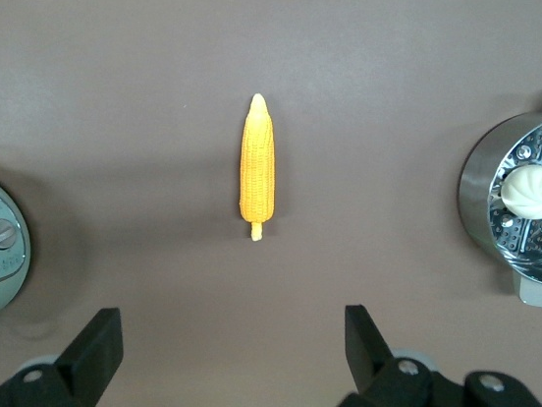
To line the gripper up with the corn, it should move 0.01 m right and 0.06 m up.
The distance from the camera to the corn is 0.51 m.
